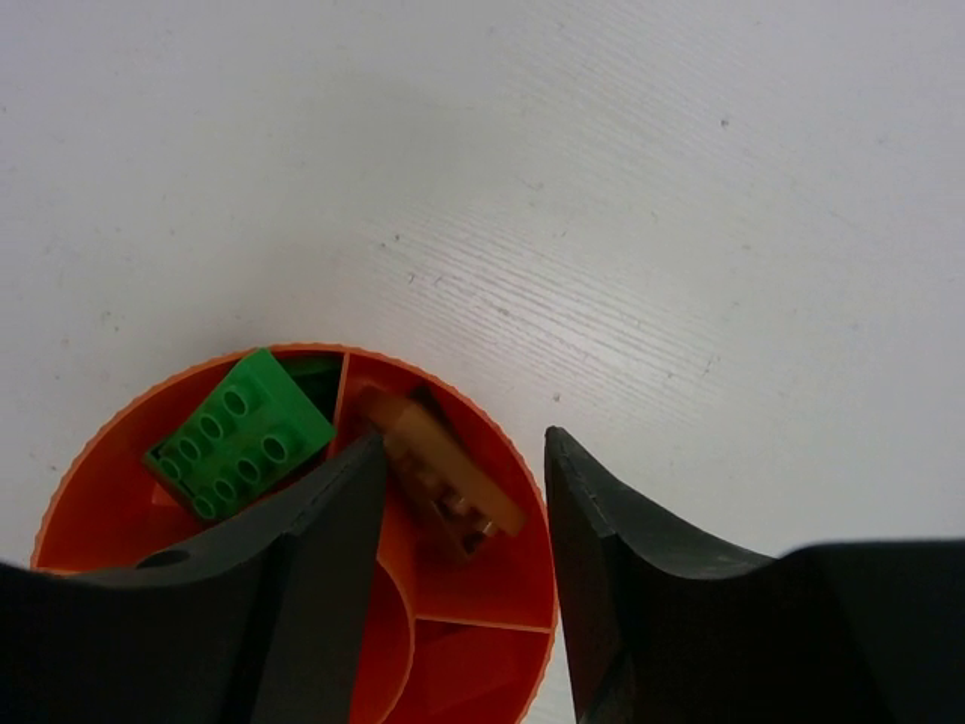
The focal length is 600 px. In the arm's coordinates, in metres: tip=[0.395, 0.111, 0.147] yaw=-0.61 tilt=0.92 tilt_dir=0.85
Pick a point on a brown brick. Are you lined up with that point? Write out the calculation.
Brown brick: pixel (447, 478)
Going straight down, the gripper lands at: (454, 433)
Offset right in the picture ≈ -0.002 m
Offset up in the picture ≈ -0.014 m
Picture right, in the arm's axes = (cos(yaw), sin(yaw)) = (cos(-0.61), sin(-0.61)) = (0.820, -0.573)
Picture up, in the arm's axes = (-sin(yaw), cos(yaw)) = (0.573, 0.820)
Move = offset right * picture right + offset up * picture up = -0.002 * (0.820, -0.573) + (-0.014) * (0.573, 0.820) = (-0.010, -0.010) m
Target = tip + move = (0.395, 0.111) + (-0.010, -0.010) = (0.385, 0.101) m
Distance to move = sqrt((-0.010)^2 + (-0.010)^2) = 0.014 m
Lined up (within 0.02 m)? 0.014 < 0.02, so yes
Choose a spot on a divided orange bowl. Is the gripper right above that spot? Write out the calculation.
Divided orange bowl: pixel (91, 453)
Going straight down, the gripper lands at: (454, 433)
Offset right in the picture ≈ -0.101 m
Offset up in the picture ≈ -0.002 m
Picture right, in the arm's axes = (cos(yaw), sin(yaw)) = (cos(-0.61), sin(-0.61)) = (0.820, -0.573)
Picture up, in the arm's axes = (-sin(yaw), cos(yaw)) = (0.573, 0.820)
Move = offset right * picture right + offset up * picture up = -0.101 * (0.820, -0.573) + (-0.002) * (0.573, 0.820) = (-0.084, 0.056) m
Target = tip + move = (0.395, 0.111) + (-0.084, 0.056) = (0.311, 0.167) m
Distance to move = sqrt((-0.084)^2 + 0.056^2) = 0.101 m
Lined up (within 0.02 m)? 0.101 >= 0.02, so no
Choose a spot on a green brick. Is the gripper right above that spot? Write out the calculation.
Green brick: pixel (242, 433)
Going straight down, the gripper lands at: (454, 433)
Offset right in the picture ≈ -0.060 m
Offset up in the picture ≈ 0.002 m
Picture right, in the arm's axes = (cos(yaw), sin(yaw)) = (cos(-0.61), sin(-0.61)) = (0.820, -0.573)
Picture up, in the arm's axes = (-sin(yaw), cos(yaw)) = (0.573, 0.820)
Move = offset right * picture right + offset up * picture up = -0.060 * (0.820, -0.573) + 0.002 * (0.573, 0.820) = (-0.048, 0.036) m
Target = tip + move = (0.395, 0.111) + (-0.048, 0.036) = (0.347, 0.147) m
Distance to move = sqrt((-0.048)^2 + 0.036^2) = 0.060 m
Lined up (within 0.02 m)? 0.060 >= 0.02, so no
